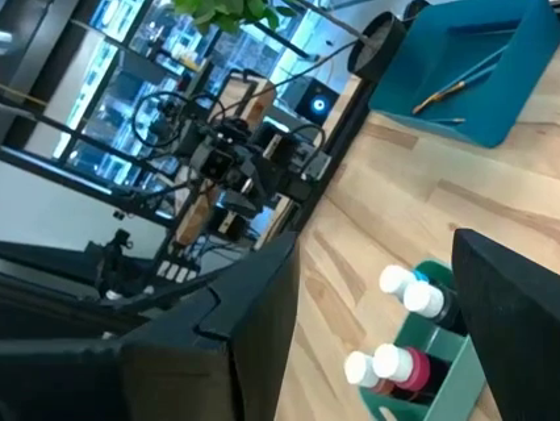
Estimate the gripper-frame move that brings the fingertips to the teal tray seen at 421,336. Roughly is fine. Answer: 3 inches to the right, 10 inches down and 10 inches forward
